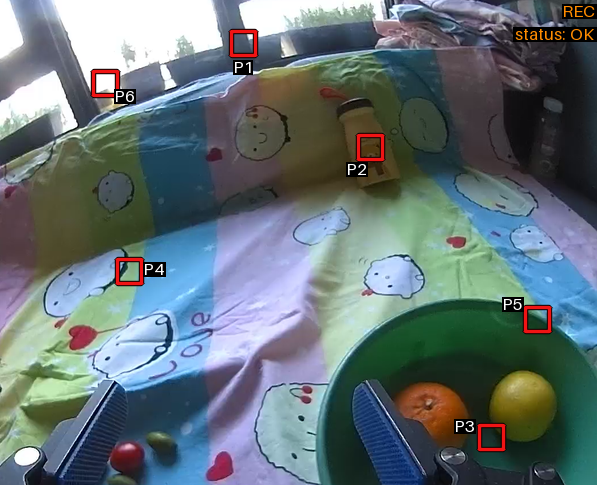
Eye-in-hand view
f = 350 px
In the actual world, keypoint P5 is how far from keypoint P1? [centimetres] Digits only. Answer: 120.4
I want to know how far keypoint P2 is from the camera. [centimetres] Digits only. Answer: 52.1
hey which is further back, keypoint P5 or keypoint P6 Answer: keypoint P6
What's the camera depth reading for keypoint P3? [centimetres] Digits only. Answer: 21.6
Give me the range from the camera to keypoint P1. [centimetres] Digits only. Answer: 109.1
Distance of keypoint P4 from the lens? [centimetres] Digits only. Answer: 47.7
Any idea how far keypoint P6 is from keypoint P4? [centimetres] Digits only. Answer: 103.1
